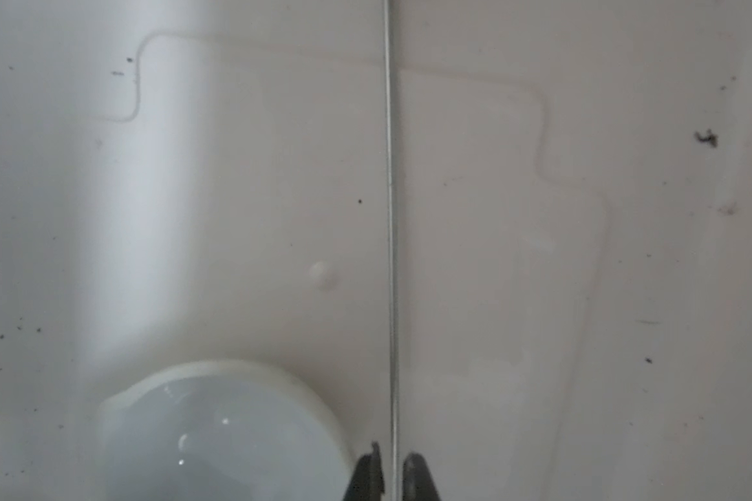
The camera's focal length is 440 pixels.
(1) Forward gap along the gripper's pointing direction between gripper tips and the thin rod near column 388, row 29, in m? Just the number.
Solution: 0.04
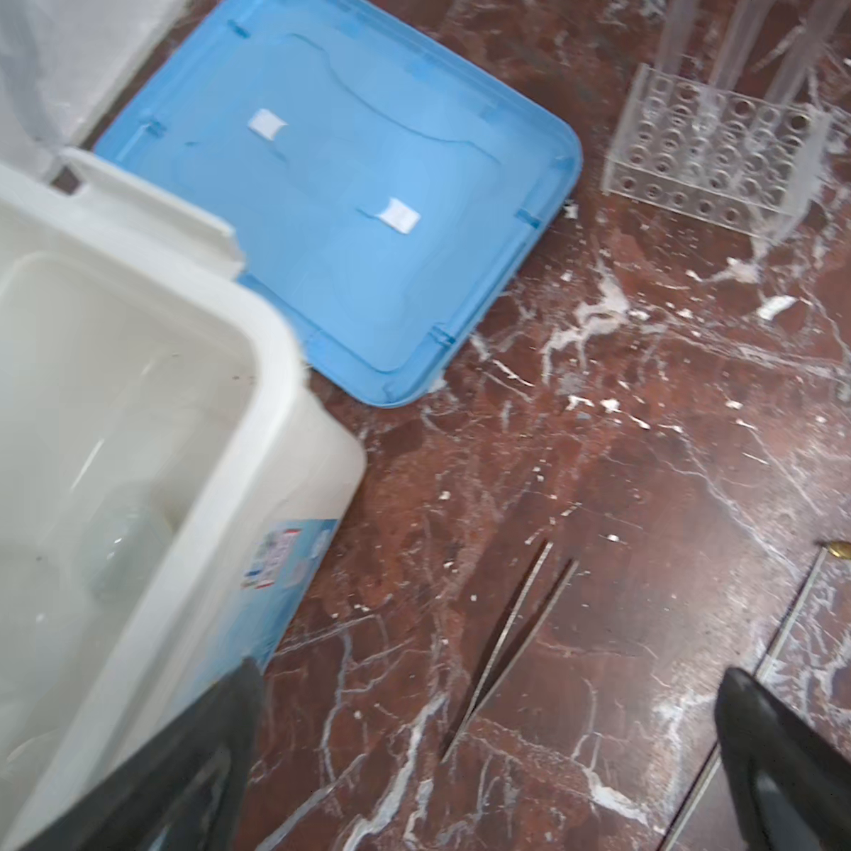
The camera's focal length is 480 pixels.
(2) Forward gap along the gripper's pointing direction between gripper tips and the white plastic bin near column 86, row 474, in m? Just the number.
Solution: 0.23
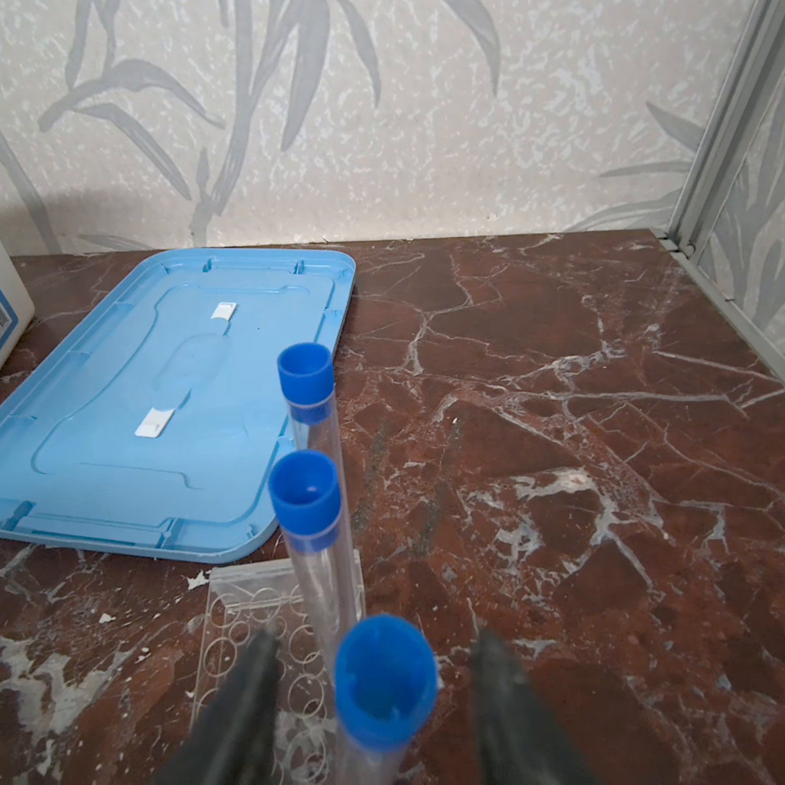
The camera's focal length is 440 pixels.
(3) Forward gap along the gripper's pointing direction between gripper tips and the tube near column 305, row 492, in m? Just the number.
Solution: 0.02
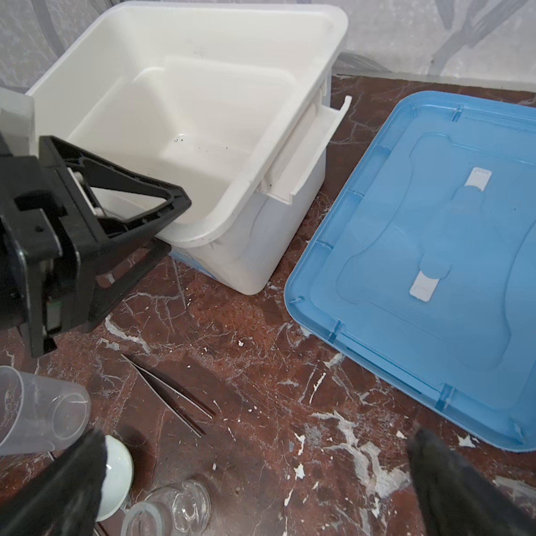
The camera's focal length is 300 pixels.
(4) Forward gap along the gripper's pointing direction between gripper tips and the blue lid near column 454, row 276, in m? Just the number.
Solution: 0.20
